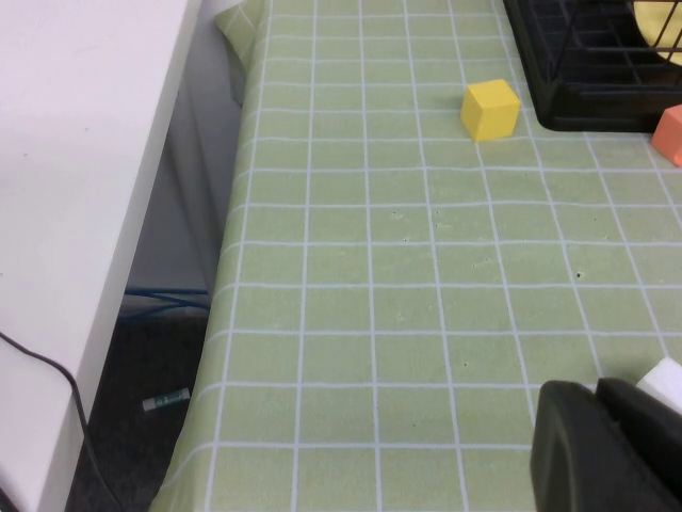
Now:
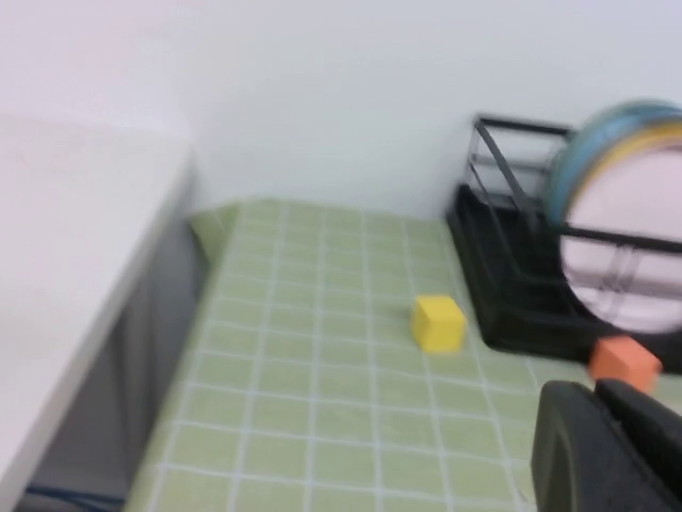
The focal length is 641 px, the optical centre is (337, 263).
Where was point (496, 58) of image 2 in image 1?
out of view
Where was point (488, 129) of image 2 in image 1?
out of view
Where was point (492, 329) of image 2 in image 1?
[549, 107]
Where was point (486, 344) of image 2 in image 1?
[542, 124]
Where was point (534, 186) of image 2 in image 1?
out of view
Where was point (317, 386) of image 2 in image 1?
[369, 192]
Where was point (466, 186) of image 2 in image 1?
out of view
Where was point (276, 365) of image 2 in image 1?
[327, 175]
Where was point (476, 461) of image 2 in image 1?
[533, 248]
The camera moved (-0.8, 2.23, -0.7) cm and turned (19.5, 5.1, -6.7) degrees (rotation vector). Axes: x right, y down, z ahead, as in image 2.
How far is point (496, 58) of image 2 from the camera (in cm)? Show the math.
Same point in image 1: out of view, so can't triangulate
Depth ≈ 74.0 cm
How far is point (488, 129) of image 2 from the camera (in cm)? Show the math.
Same point in image 1: out of view, so can't triangulate
Depth ≈ 80.2 cm
